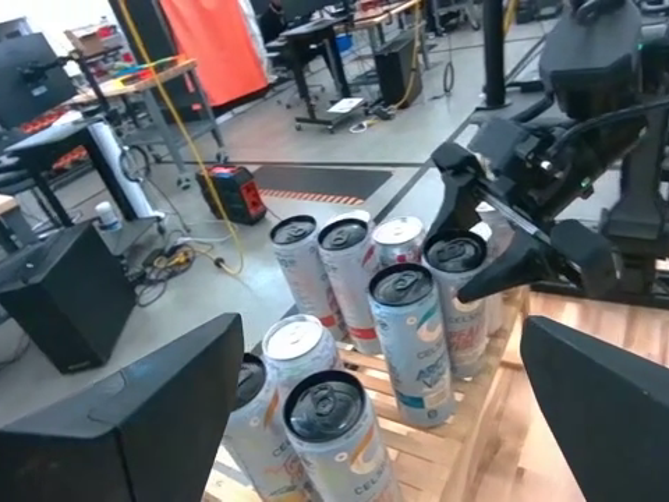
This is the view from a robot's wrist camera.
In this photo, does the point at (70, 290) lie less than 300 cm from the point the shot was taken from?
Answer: Yes
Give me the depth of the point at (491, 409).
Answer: 60.9 cm.
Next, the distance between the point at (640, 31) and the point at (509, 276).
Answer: approx 18.8 cm
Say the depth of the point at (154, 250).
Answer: It's 324.3 cm away.
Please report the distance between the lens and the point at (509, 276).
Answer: The point at (509, 276) sits about 35.4 cm away.
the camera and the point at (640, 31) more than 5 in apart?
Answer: Yes
